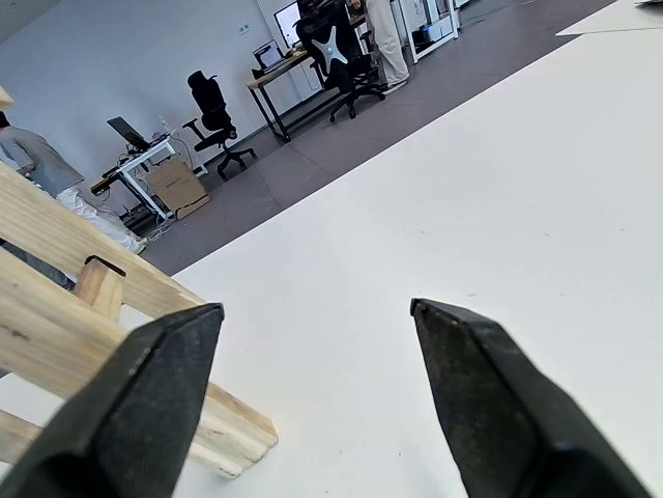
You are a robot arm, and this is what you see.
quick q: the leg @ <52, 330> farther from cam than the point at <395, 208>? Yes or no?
No
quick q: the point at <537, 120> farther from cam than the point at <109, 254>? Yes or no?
Yes
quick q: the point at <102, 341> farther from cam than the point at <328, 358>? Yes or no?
No
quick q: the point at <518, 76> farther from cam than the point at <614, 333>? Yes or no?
Yes
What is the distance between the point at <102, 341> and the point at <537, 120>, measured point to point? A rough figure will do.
42 cm
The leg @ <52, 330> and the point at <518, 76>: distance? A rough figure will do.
55 cm
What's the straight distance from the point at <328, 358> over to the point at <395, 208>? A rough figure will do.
19 cm
